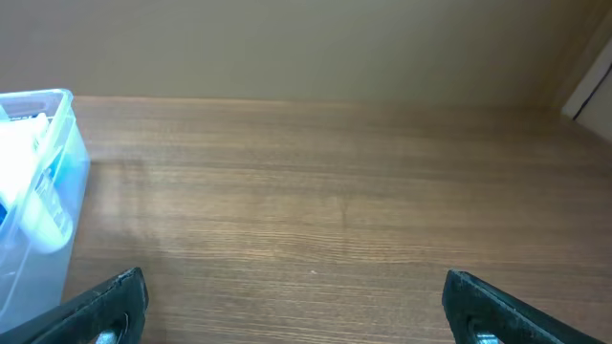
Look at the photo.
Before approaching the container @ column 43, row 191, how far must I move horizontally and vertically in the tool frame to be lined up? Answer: left by 0.221 m, down by 0.053 m
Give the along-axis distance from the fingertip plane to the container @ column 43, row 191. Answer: 0.156 m
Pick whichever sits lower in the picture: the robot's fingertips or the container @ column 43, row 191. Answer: the robot's fingertips
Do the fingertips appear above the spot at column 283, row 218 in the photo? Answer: no
